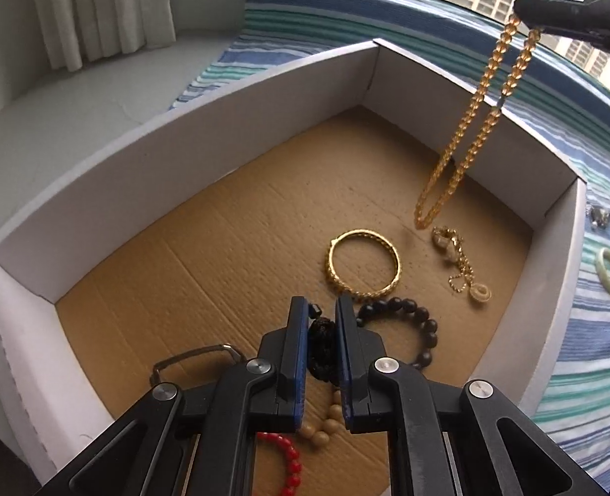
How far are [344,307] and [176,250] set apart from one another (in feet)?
0.606

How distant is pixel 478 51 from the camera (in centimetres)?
44.6

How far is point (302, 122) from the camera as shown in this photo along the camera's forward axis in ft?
1.047

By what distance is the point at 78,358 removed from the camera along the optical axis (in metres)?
0.188

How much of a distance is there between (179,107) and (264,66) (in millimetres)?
302

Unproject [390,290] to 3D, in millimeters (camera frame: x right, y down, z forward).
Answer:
(69, 35, 240)

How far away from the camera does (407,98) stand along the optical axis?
32.9 centimetres

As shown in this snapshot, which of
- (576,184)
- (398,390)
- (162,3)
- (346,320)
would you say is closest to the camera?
(398,390)

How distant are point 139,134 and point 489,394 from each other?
9.35 inches

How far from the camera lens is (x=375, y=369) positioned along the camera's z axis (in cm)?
7.8

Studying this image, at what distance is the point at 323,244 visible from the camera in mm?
263

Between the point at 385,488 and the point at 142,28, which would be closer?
the point at 385,488

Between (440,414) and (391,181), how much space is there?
27.4 centimetres

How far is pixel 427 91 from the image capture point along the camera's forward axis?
0.305 metres

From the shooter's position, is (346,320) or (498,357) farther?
(498,357)

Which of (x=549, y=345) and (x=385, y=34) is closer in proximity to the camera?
(x=549, y=345)

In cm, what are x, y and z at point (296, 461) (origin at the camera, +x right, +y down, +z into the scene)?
(-0.8, 14.7, 17.4)

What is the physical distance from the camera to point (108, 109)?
1.207 ft

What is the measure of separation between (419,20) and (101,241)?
0.614m

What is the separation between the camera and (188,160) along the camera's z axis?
237mm

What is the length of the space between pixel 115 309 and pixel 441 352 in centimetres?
26.8

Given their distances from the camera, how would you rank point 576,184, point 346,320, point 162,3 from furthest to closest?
1. point 162,3
2. point 576,184
3. point 346,320

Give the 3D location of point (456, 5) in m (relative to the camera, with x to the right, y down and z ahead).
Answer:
(0.351, -0.565, 0.483)
